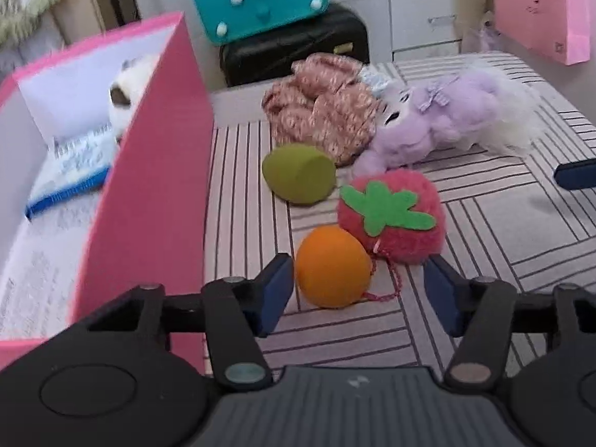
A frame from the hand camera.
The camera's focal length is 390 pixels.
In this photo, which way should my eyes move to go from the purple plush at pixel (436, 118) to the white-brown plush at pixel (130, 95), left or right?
left
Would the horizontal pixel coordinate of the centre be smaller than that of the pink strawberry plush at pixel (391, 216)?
yes
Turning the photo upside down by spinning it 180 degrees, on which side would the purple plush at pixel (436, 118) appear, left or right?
left
